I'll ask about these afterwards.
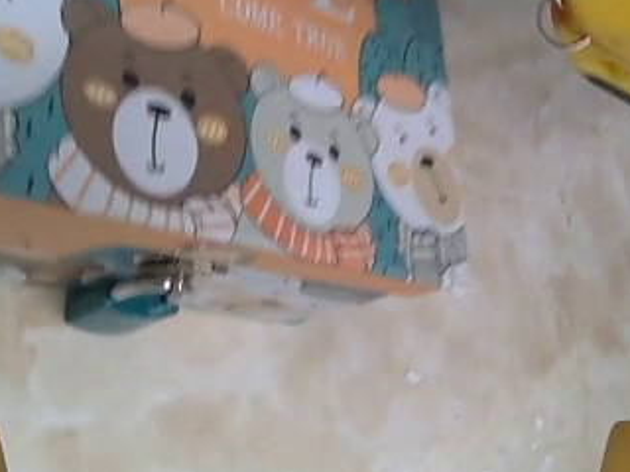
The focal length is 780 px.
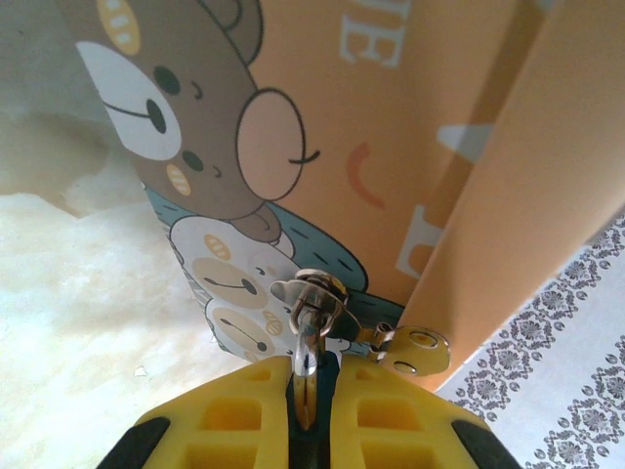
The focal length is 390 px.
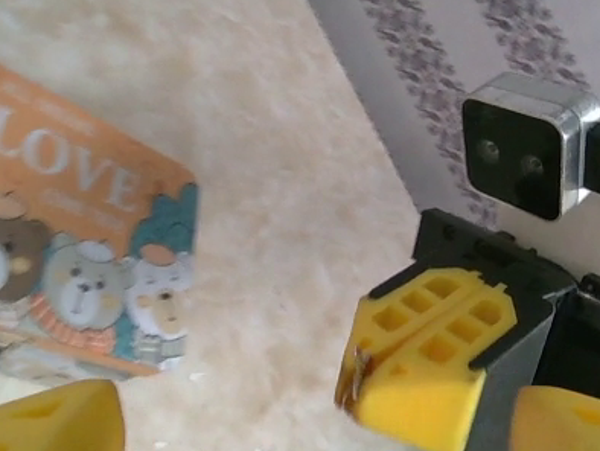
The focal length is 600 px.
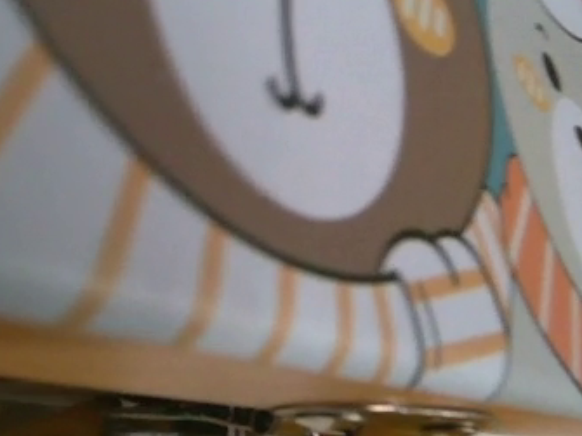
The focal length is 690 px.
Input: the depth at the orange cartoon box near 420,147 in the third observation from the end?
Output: 5.3 cm
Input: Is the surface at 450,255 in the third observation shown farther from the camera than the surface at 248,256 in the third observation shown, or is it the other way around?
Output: the surface at 248,256 in the third observation shown
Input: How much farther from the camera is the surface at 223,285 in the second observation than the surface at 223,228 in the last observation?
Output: 7.8 cm
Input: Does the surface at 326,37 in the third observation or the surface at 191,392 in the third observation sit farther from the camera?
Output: the surface at 326,37 in the third observation
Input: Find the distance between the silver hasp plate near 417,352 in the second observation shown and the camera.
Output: 8.4 cm
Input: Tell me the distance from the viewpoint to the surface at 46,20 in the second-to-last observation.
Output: 42.7 cm
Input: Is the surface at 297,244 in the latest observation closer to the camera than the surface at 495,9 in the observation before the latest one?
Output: yes
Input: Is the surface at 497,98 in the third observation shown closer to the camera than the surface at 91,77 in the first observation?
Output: no
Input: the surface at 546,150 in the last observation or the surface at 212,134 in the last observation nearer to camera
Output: the surface at 212,134 in the last observation
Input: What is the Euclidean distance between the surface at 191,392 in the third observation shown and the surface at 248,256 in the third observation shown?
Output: 12.9 cm
